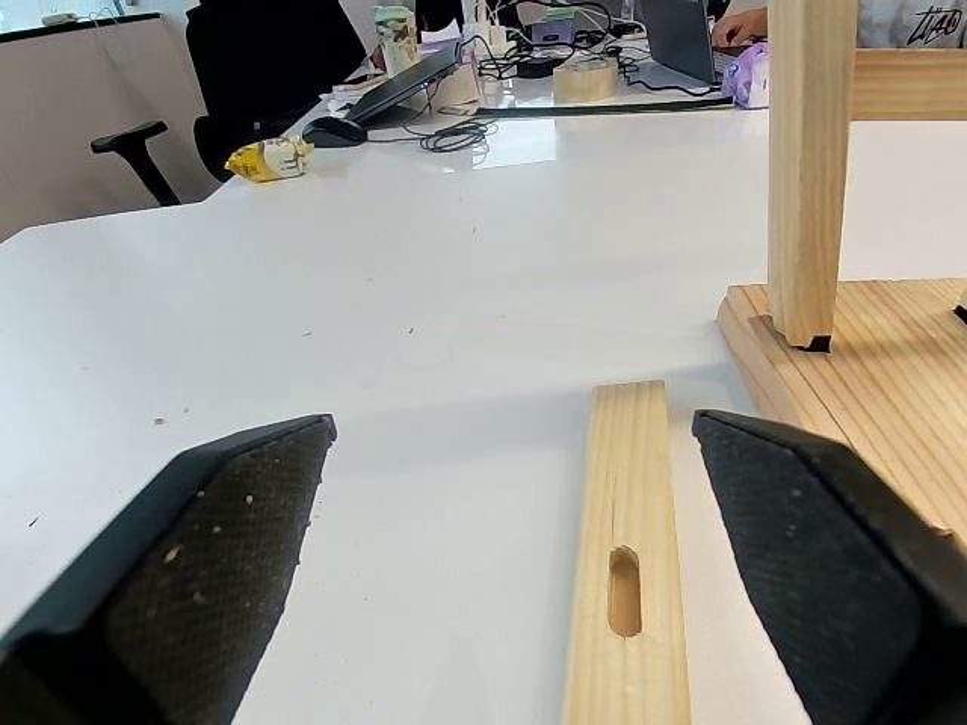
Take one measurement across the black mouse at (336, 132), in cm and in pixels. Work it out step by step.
Actual size ≈ 10.2 cm
Edges: (302, 132), (366, 132)
Size in pixels = 366 − 302 = 64 px
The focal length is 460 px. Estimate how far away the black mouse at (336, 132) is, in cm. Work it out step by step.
Distance = focal length × actual size / size in pixels = 460 × 10.2 / 64 = 73.3 cm
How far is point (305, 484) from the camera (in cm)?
8.6
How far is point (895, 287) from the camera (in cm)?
26.2
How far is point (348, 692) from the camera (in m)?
0.15
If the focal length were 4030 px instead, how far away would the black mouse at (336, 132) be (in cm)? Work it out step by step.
Distance = focal length × actual size / size in pixels = 4030 × 10.2 / 64 = 642.3 cm
